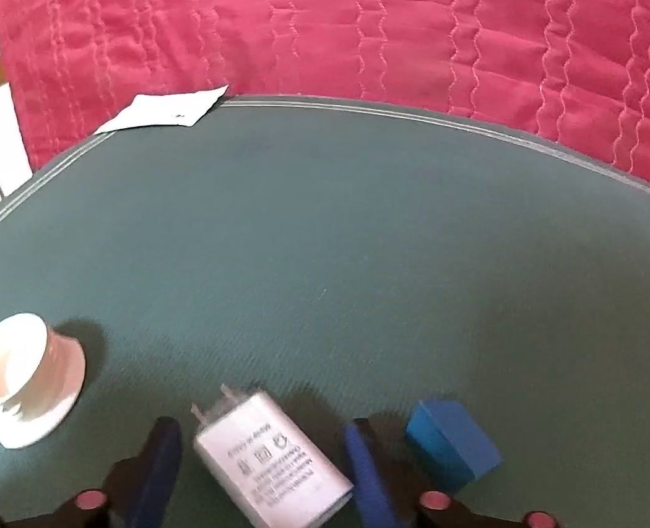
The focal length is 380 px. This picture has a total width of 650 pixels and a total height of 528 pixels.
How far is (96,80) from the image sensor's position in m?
0.476

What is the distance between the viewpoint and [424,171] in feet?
0.878

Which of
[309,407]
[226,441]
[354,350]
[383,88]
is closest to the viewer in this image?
[226,441]

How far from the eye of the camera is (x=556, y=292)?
0.178 metres

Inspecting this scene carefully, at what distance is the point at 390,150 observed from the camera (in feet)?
0.965

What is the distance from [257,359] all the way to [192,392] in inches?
1.15

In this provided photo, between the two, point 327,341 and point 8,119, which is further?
point 8,119

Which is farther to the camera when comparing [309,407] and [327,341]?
[327,341]

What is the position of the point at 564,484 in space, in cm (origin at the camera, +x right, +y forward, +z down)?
(9.4, 10.4, 7.4)

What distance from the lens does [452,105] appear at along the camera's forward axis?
0.376 meters

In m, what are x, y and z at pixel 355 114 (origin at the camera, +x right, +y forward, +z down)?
(0.034, 0.359, -0.148)

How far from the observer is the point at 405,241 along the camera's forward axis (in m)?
0.205

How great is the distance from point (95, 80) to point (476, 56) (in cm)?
53.6

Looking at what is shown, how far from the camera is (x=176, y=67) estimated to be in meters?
0.441

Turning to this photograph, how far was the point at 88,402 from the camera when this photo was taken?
126 mm

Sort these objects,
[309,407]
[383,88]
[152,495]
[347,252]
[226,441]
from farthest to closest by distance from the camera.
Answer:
[383,88] → [347,252] → [309,407] → [226,441] → [152,495]

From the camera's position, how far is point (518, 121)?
356 millimetres

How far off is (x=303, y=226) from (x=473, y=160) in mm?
166

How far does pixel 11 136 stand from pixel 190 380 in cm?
176.9

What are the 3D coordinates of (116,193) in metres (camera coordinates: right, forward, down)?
(-0.157, 0.260, -0.060)

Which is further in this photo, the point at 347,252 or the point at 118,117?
the point at 118,117

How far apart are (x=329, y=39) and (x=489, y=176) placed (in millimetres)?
239

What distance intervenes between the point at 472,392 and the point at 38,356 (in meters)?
0.172
